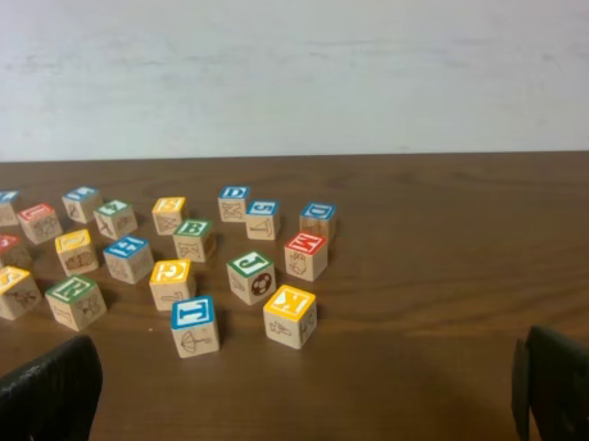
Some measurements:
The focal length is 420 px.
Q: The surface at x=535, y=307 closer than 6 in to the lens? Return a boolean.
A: false
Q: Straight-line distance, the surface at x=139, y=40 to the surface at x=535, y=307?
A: approx. 21.7 in
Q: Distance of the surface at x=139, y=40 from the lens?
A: approx. 21.7 in
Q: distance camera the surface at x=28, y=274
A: approx. 14.0 in
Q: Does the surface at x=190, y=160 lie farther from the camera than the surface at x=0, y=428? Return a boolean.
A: true
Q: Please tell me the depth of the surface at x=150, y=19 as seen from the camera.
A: approx. 21.1 in
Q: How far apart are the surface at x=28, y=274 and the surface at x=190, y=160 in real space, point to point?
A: approx. 12.2 in
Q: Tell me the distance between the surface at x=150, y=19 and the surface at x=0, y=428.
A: approx. 22.6 in
